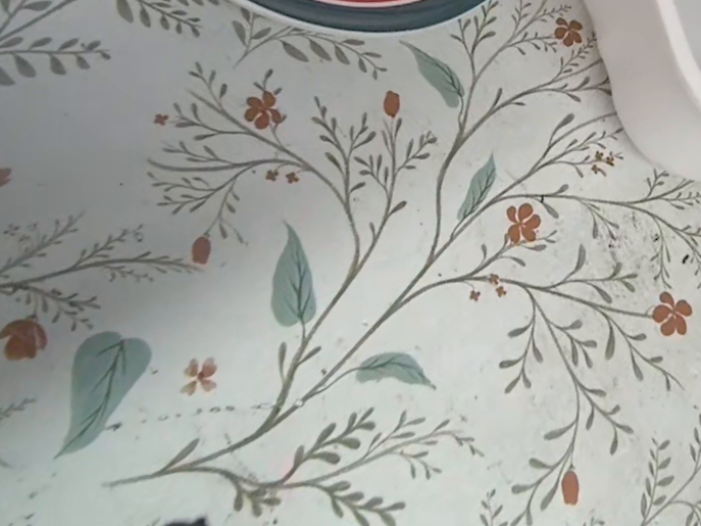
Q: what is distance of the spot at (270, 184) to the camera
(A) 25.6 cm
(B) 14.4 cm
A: (A) 25.6 cm
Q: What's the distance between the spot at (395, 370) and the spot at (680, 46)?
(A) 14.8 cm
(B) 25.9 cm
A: (A) 14.8 cm
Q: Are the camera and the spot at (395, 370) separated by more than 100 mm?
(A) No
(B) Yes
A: (B) Yes
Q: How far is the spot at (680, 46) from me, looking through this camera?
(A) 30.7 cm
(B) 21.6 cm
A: (B) 21.6 cm
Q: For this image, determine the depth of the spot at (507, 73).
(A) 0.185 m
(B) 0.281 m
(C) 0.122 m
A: (B) 0.281 m
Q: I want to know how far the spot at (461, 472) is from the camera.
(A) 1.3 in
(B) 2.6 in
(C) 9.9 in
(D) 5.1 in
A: (C) 9.9 in
